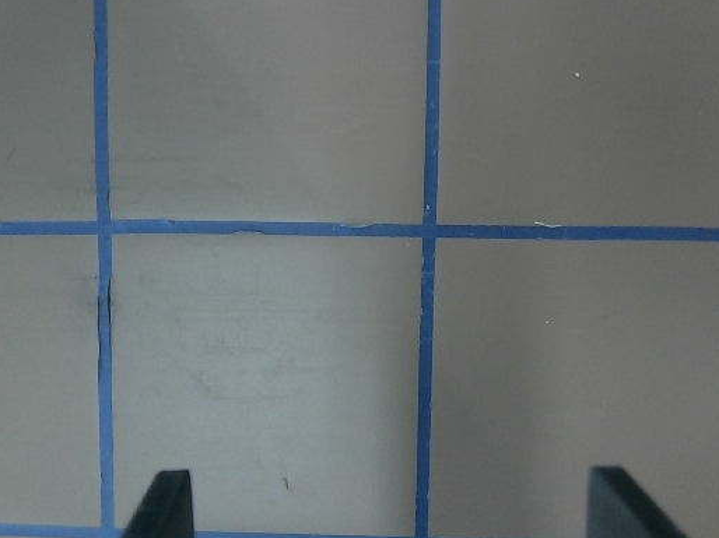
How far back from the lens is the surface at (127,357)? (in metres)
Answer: That's 0.486 metres.
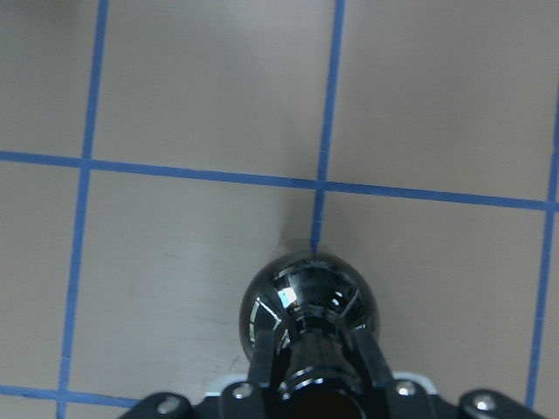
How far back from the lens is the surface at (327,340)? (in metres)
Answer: That's 0.151 metres.
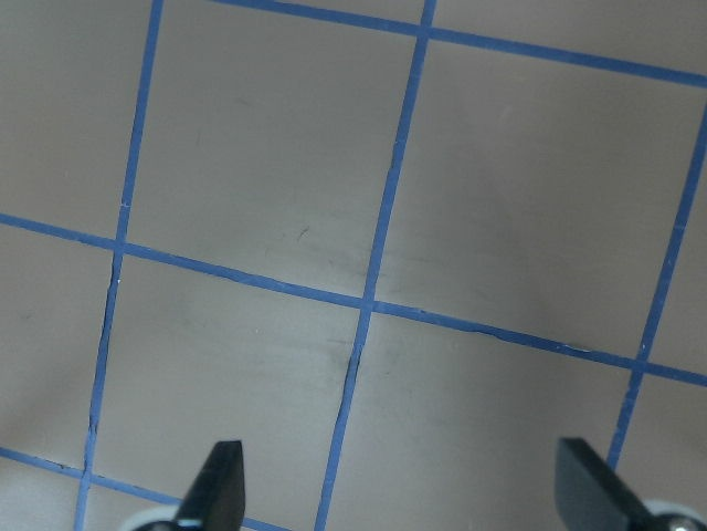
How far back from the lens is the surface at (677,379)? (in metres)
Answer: That's 0.438 metres.
